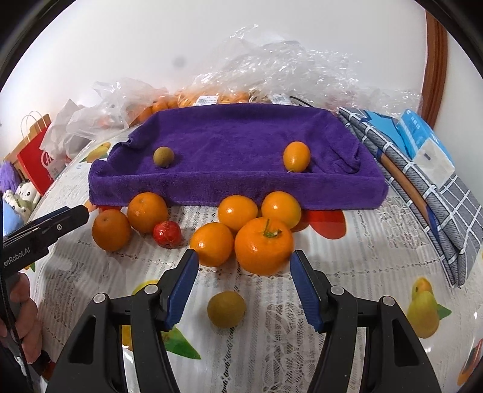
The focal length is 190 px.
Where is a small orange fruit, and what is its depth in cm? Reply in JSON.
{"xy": [296, 156], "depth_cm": 19.3}
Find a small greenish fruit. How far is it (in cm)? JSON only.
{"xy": [164, 156], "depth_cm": 21.1}
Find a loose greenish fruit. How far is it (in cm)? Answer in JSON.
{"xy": [225, 309], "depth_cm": 10.1}
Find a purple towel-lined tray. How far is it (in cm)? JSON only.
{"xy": [241, 187], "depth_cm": 16.1}
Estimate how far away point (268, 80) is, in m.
0.347
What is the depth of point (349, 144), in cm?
21.2
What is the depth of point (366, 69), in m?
0.315
